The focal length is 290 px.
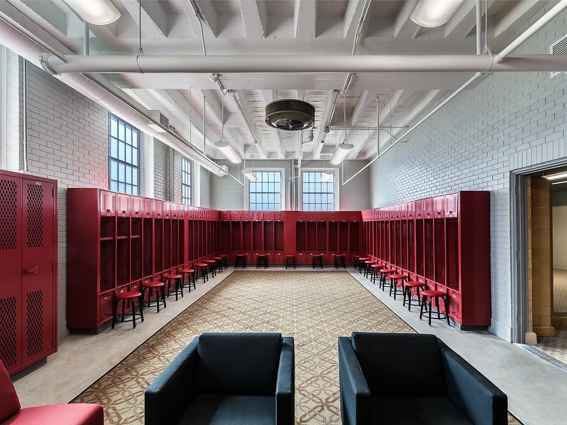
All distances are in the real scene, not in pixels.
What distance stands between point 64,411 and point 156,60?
2715 mm

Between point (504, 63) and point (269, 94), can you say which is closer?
point (504, 63)

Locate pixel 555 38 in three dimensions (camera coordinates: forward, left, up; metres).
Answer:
(3.11, -3.04, 1.94)

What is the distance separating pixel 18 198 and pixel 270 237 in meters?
8.18

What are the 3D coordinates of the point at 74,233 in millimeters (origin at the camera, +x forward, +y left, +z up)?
(4272, 3022, -311)

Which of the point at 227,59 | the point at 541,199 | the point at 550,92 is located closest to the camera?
the point at 227,59

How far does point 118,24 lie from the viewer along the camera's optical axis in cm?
357

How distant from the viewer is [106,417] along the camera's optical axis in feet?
7.83

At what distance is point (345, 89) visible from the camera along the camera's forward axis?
14.3 ft

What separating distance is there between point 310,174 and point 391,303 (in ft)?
25.4

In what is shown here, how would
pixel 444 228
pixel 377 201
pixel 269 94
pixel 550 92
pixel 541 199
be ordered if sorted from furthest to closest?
pixel 377 201 → pixel 269 94 → pixel 444 228 → pixel 541 199 → pixel 550 92

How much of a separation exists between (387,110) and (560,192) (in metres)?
6.10

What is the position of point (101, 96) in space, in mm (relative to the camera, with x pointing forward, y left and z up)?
(3868, 2395, 1527)

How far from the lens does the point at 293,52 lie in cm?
382

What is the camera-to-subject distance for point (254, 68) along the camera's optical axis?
2.58 metres

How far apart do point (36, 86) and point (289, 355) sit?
183 inches

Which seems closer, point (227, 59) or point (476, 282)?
point (227, 59)

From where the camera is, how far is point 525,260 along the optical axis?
366cm

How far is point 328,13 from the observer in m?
3.51

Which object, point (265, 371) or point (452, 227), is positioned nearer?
point (265, 371)

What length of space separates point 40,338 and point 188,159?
8.10 m

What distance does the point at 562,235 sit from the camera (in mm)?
9740

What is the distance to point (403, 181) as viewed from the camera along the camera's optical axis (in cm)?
814
